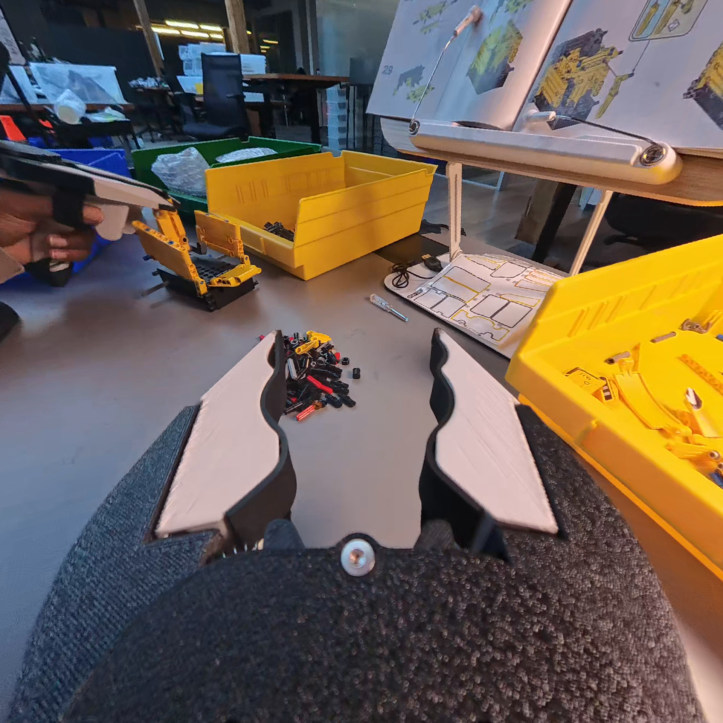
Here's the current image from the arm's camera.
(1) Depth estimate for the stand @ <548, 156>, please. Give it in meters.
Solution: 0.225 m or so.
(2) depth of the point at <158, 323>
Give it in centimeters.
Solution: It's roughly 32.6 cm from the lens.
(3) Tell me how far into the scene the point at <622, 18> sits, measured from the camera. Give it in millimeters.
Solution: 194 mm, roughly.
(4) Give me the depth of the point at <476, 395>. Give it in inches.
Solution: It's 3.7 in away.
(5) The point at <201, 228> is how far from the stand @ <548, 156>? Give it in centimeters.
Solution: About 38.2 cm apart.
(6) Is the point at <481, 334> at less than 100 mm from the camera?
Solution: No.
